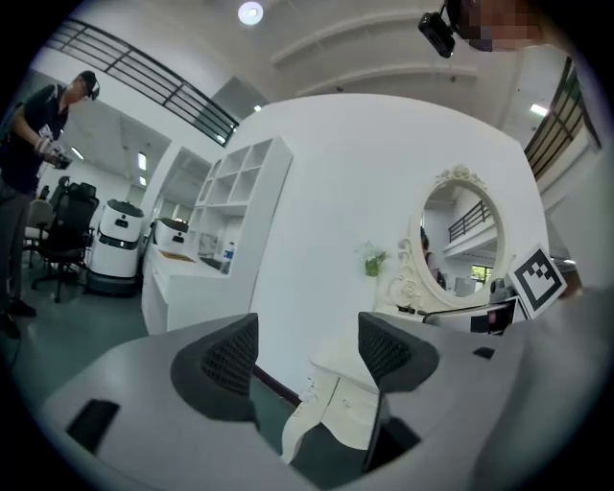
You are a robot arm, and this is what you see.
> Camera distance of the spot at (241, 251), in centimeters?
I'd say 89.7 cm.
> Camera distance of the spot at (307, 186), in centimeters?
I'd say 103.1 cm.
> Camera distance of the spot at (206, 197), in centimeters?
I'd say 121.0 cm.
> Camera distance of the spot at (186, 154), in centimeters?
I'd say 196.1 cm.
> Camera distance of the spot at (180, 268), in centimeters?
I'd say 69.1 cm.
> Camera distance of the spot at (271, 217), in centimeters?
I'd say 110.6 cm.
